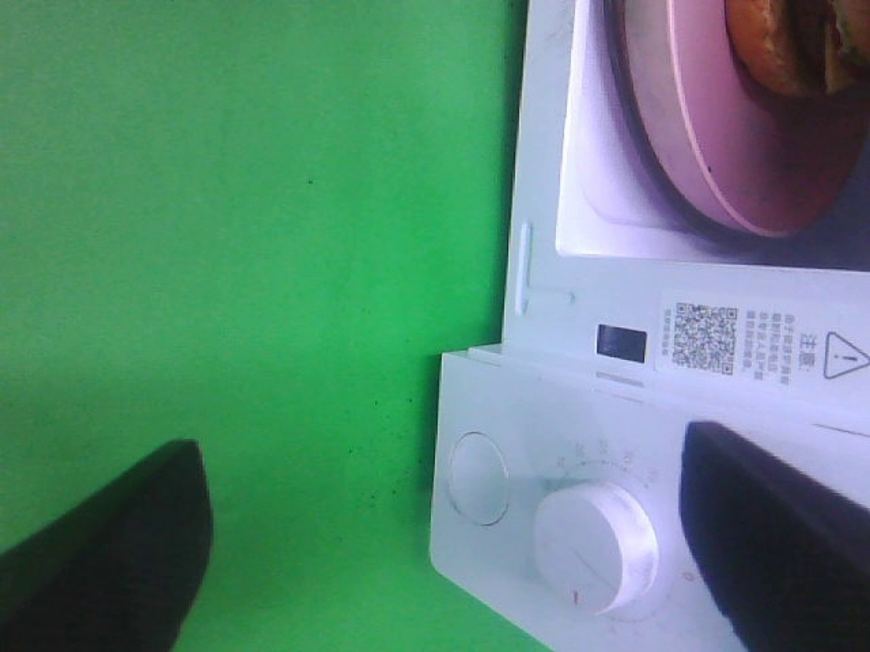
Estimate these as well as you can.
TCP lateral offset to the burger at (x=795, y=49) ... 16.7 cm right
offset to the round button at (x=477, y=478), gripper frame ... 1.9 cm right, 9.1 cm down, 12.7 cm forward
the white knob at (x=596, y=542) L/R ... right
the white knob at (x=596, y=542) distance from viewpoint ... 20.6 cm
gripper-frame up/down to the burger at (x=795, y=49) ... 6.8 cm up
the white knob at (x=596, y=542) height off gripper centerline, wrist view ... 6.9 cm down
